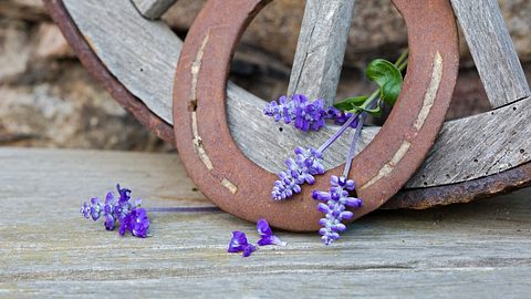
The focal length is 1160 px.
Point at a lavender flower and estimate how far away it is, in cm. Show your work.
Location: (335, 207)
Edge pixels: (326, 244), (343, 176)
Size in pixels = √((343 - 326)² + (244 - 176)²) = 70 px
Real size ≈ 2.9 cm
Depth = focal length × real size / size in pixels = 1160 × 2.9 / 70 = 48.1 cm
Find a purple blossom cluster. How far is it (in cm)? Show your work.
Location: (303, 112)
Edge pixels: (264, 107), (347, 119)
Size in pixels = √((347 - 264)² + (119 - 107)²) = 84 px
Real size ≈ 3.7 cm
Depth = focal length × real size / size in pixels = 1160 × 3.7 / 84 = 51.1 cm
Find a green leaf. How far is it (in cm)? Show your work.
Location: (385, 79)
Edge pixels: (375, 59), (395, 101)
Size in pixels = √((395 - 375)² + (101 - 59)²) = 47 px
Real size ≈ 2.1 cm
Depth = focal length × real size / size in pixels = 1160 × 2.1 / 47 = 51.8 cm
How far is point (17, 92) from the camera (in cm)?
70.8
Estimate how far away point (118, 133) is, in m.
0.713
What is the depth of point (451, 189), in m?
0.507
